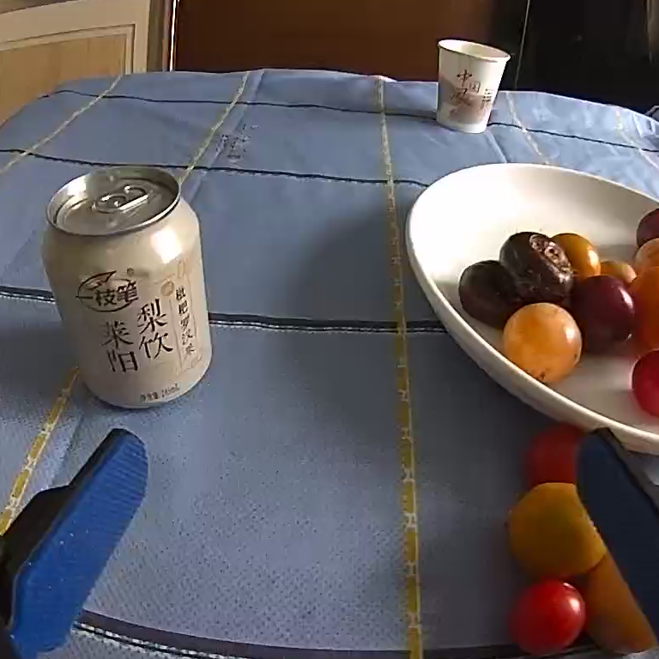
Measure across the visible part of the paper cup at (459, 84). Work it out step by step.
Actual span ≈ 6.0 cm
Endpoints: (437, 79), (496, 94)
Span in pixels = sqrt((496 - 437)^2 + (94 - 79)^2) = 61 px
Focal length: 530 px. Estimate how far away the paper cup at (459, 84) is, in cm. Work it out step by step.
Distance from the camera = focal length * actual span / span in pixels = 530 * 6.0 / 61 = 52.1 cm
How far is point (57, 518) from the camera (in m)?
0.07
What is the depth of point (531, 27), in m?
1.12
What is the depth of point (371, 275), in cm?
30.8
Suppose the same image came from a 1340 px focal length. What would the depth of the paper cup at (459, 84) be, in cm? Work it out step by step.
Distance from the camera = focal length * actual span / span in pixels = 1340 * 6.0 / 61 = 131.8 cm
